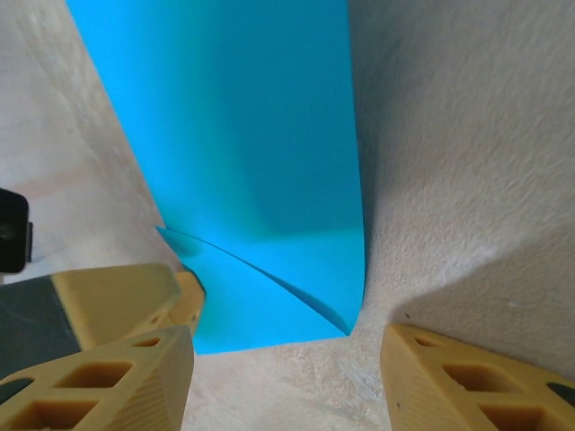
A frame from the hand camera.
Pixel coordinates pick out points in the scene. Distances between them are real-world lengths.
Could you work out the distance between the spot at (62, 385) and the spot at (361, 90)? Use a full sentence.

From the spot at (62, 385) to the spot at (361, 90) it is 8.0 centimeters.

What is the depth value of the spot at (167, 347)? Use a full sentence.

The distance from the camera to the spot at (167, 347) is 7.7 centimeters.

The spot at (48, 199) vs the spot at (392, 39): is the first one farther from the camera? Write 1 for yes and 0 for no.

1

